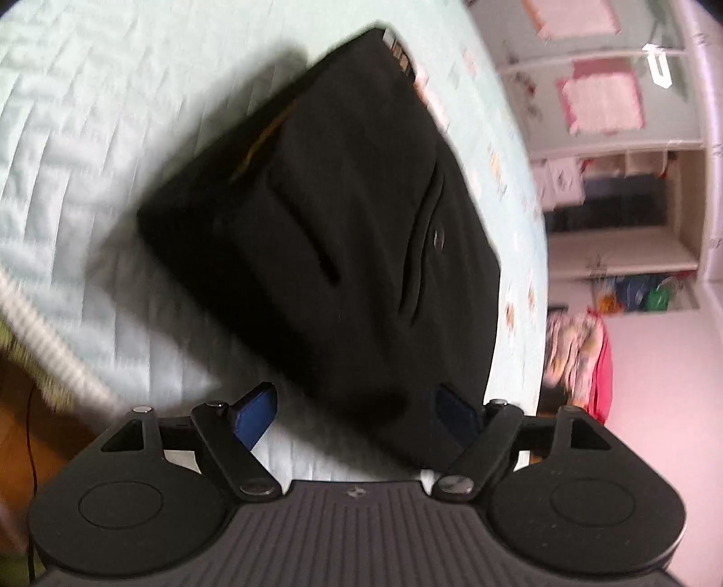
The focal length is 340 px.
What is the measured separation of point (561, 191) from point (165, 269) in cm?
291.0

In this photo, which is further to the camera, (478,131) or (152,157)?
(478,131)

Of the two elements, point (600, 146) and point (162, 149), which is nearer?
point (162, 149)

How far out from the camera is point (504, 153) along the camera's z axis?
0.864 m

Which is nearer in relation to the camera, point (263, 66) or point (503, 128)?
point (263, 66)

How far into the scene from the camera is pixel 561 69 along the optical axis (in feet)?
5.206

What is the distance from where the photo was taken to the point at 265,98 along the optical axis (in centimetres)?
17.8

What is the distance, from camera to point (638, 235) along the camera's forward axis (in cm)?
259.6

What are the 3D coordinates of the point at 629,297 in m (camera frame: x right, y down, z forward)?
(2.545, -0.081, 2.366)

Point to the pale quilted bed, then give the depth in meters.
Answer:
(90, 158), 0.096 meters

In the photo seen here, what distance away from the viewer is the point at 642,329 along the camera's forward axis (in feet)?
6.866

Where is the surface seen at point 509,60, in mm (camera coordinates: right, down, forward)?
(1097, -1754, 1731)

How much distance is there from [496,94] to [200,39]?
49.14 inches

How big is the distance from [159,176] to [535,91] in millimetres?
2645

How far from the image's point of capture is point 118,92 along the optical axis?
0.332ft

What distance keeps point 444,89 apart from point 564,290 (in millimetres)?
2974

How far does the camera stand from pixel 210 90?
5.68 inches

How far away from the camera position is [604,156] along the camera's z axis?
6.713ft
